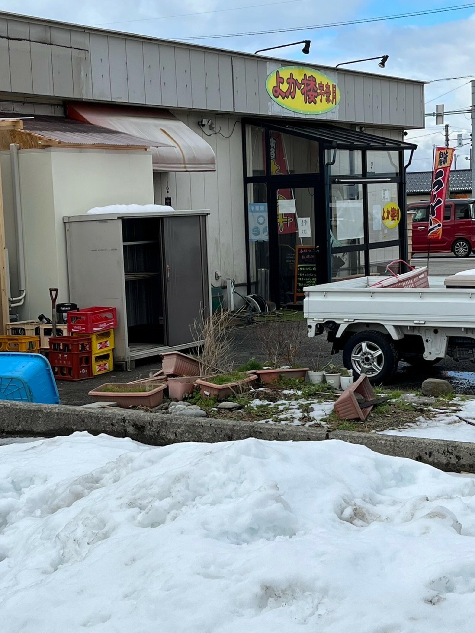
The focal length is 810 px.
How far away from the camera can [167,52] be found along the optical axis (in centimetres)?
1435

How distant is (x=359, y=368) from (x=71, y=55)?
699 centimetres

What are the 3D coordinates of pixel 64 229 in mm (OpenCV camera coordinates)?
(-2417, -1211, 11258)

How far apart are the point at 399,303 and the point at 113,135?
19.3ft

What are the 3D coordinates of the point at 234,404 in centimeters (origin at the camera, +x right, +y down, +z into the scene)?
(-3, 88, 812)

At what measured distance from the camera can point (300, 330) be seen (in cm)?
1189

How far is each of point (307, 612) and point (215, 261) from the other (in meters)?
12.9

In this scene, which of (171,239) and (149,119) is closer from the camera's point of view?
(171,239)

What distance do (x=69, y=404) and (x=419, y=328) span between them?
4.07m

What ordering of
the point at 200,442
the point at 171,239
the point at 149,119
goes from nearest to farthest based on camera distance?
the point at 200,442
the point at 171,239
the point at 149,119

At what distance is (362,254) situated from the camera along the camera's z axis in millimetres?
17656

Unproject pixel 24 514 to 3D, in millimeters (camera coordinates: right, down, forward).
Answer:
(-1316, 1221, 4973)

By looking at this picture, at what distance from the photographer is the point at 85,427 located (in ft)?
23.2

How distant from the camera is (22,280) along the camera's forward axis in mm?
11359

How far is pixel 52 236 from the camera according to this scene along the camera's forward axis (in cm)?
1116

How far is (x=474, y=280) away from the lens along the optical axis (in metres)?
9.79

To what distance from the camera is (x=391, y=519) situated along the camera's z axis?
437 centimetres

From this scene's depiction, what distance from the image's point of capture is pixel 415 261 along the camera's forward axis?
28.5m

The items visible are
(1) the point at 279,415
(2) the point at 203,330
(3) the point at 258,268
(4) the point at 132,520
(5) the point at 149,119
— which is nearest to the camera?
(4) the point at 132,520

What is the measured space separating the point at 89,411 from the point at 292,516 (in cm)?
336

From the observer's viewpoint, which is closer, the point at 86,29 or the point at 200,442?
the point at 200,442

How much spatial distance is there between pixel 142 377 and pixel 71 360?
3.08ft

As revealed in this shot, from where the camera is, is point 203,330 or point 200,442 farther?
point 203,330
